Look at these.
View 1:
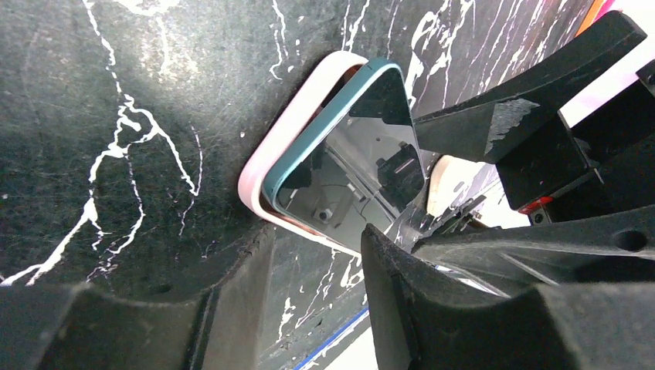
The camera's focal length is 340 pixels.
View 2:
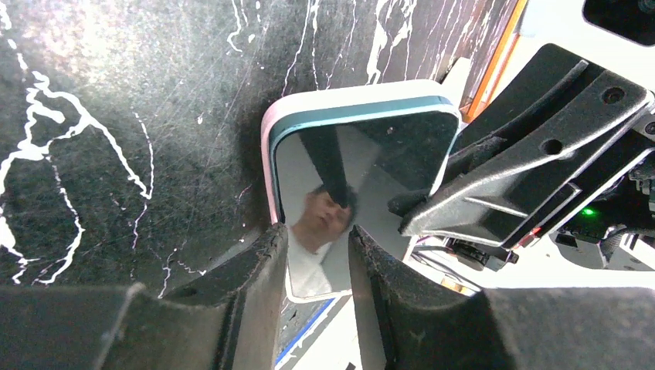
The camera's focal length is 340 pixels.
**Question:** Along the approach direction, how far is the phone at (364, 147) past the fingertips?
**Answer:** 10 mm.

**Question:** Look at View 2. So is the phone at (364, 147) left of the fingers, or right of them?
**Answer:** Right.

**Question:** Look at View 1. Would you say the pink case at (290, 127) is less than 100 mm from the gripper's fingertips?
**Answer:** Yep.

